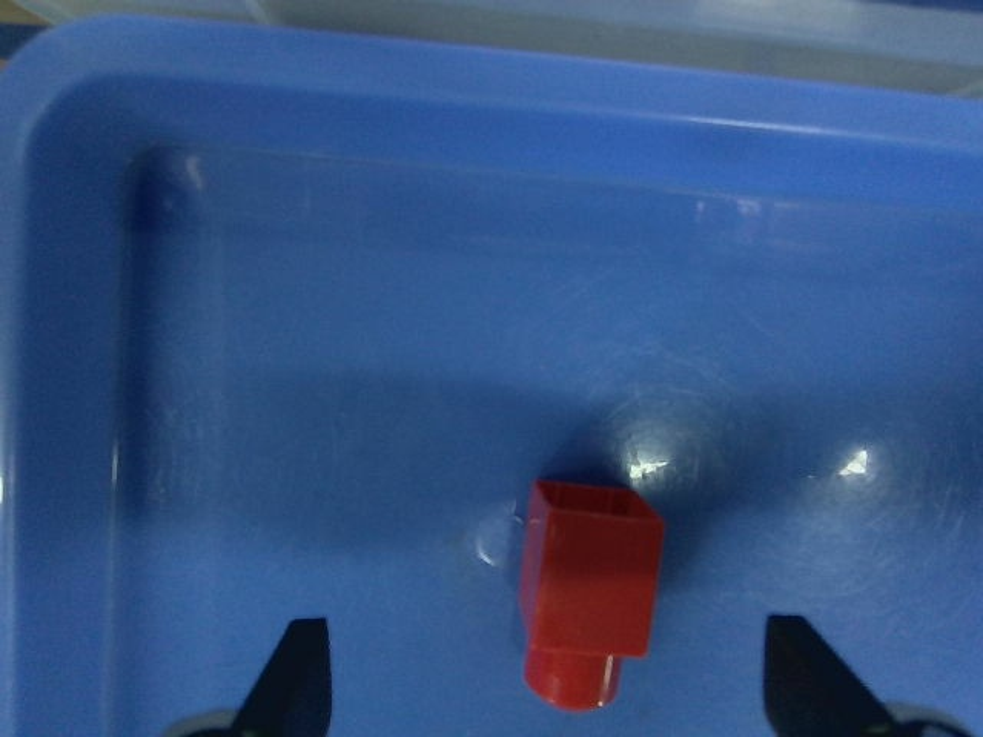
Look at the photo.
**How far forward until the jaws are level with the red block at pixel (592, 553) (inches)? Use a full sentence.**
The axial distance from the jaws to the red block at pixel (592, 553) is 1 inch.

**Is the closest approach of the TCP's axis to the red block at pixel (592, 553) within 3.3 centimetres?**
Yes

